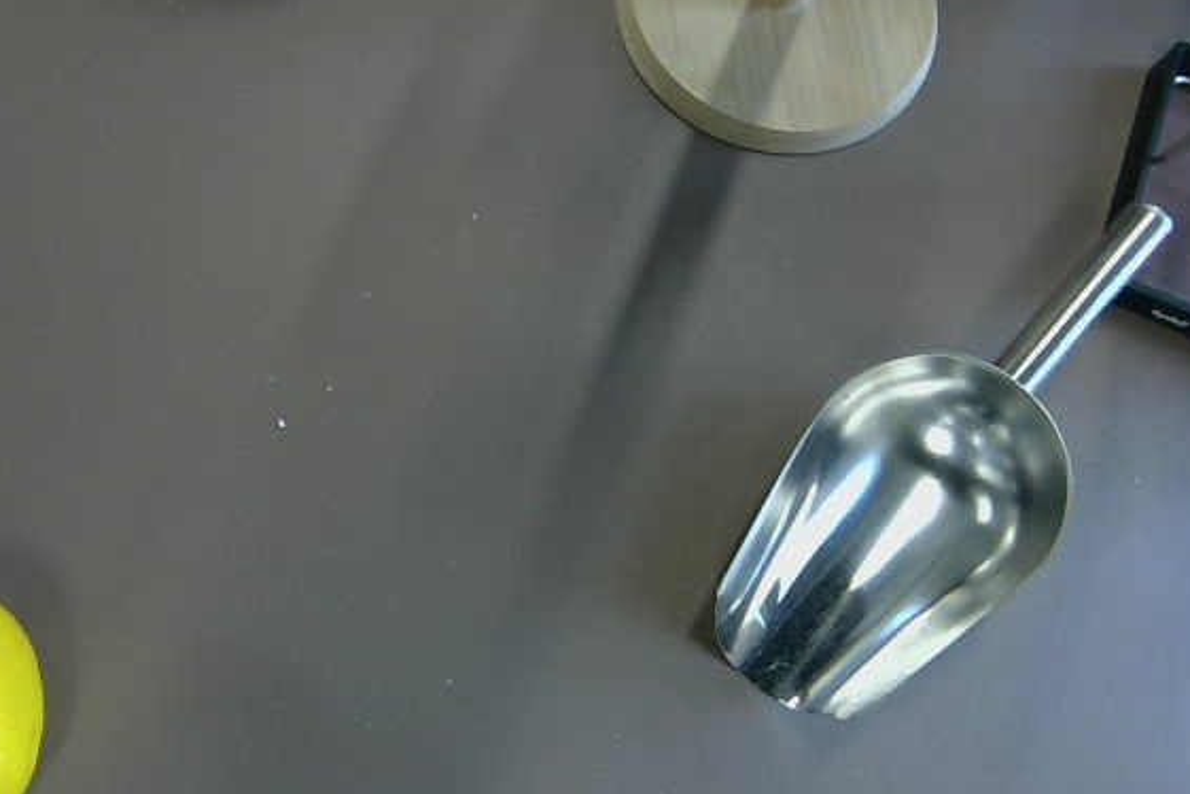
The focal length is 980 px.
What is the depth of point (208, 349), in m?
0.396
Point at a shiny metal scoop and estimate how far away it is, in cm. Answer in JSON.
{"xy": [904, 529], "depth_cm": 37.5}
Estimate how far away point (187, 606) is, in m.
0.370
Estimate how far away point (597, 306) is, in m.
0.413
